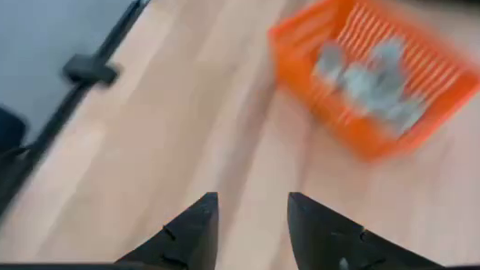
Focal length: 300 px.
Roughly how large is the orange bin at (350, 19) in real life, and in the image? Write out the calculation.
Actual size ≈ 14.5 cm
Edge pixels: (308, 8), (437, 128)
Size in pixels = √((437 − 308)² + (128 − 8)²) = 176 px
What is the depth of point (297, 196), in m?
0.10
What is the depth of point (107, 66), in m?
0.30
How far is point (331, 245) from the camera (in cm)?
7.1
